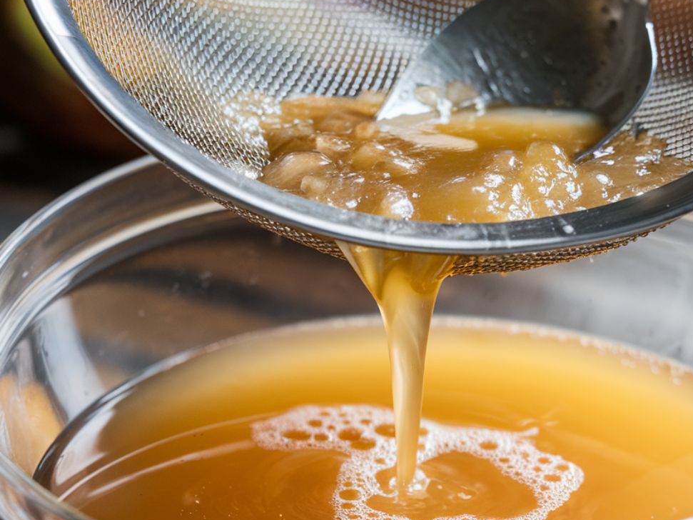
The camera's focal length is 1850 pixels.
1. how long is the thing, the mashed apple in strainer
about 0.093 m
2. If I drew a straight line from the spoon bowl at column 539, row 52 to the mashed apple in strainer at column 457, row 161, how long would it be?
about 0.050 m
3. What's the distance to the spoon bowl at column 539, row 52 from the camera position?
about 0.450 m
